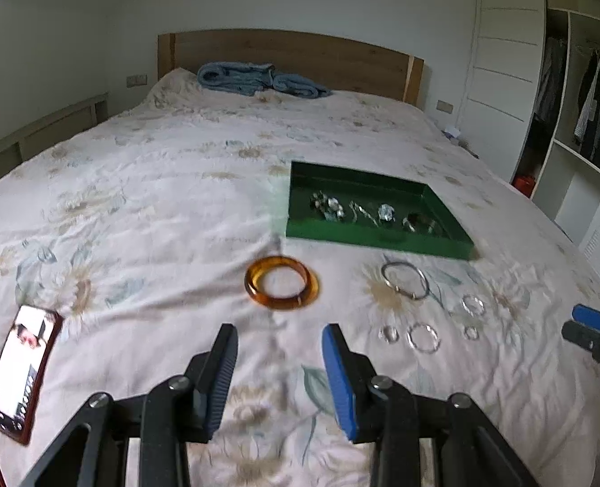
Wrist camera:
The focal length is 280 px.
Input: Along the viewing direction, how far away is the green tray at 378,239? Give it in meters.
Output: 0.370
Input: Depth-wise, point 416,156 or the blue folded towel at 260,80: which comes first?
Output: point 416,156
Input: For this image, determine the depth of point 330,37. Give it in meters.
Output: 1.464
Input: depth of point 350,83
Give it in meters.
Output: 1.654
Input: What's the distance between the green tray at 378,239 and the blue folded towel at 260,80? Give it in meters.
Output: 1.346
Input: Point 80,104 and point 251,318: which is further from the camera?
Output: point 80,104
